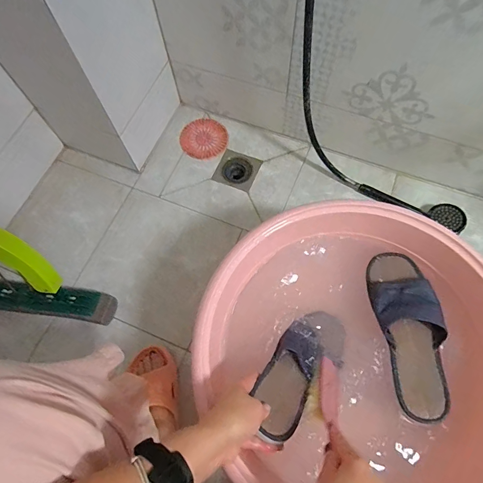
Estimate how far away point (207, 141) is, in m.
0.941
